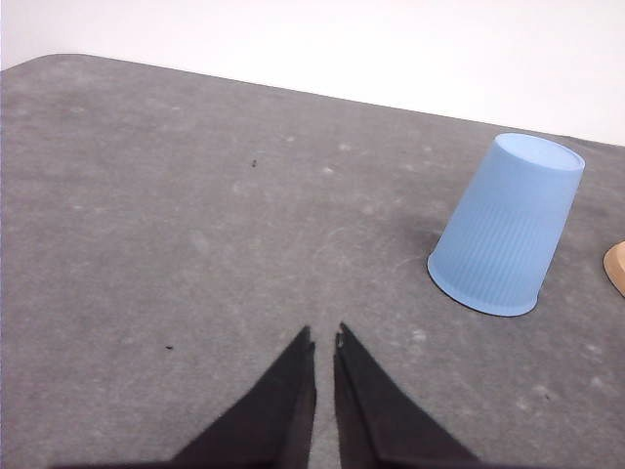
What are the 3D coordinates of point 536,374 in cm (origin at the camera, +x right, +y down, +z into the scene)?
(13.1, 8.8, 27.7)

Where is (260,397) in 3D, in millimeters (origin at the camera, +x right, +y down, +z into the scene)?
(-13, 32, 88)

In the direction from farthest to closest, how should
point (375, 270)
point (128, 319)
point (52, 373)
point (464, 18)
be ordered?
1. point (464, 18)
2. point (375, 270)
3. point (128, 319)
4. point (52, 373)

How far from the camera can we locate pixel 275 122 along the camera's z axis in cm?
57.0

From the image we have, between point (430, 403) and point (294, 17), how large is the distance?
573 millimetres

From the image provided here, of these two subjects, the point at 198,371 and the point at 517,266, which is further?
the point at 517,266

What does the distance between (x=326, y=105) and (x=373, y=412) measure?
24.63 inches

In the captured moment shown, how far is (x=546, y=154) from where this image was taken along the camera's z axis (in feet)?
0.938

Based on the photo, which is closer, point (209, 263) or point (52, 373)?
point (52, 373)

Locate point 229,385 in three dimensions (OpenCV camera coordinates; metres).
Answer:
(-0.050, 0.080, 0.234)

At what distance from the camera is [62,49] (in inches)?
26.26

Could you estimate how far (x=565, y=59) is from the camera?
2.159 feet

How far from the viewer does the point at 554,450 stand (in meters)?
0.234

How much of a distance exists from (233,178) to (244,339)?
20.5cm

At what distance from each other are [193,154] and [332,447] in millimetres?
331

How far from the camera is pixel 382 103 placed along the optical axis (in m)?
0.702

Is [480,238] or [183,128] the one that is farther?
[183,128]

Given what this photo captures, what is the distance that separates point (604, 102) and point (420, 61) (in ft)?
0.974

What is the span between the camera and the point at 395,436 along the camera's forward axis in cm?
7.5

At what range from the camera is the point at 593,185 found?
0.562 metres

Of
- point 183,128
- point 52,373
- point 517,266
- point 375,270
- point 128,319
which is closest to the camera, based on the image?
point 52,373

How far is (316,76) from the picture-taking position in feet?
2.239

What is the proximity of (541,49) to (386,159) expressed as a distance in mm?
329
